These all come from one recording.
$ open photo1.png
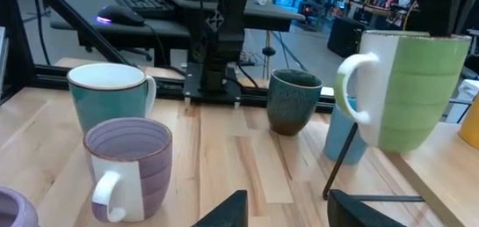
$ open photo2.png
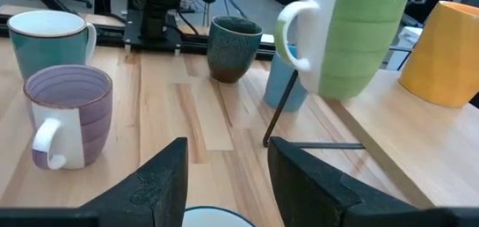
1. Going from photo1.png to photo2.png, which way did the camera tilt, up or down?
Down.
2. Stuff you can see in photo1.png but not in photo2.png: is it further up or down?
Up.
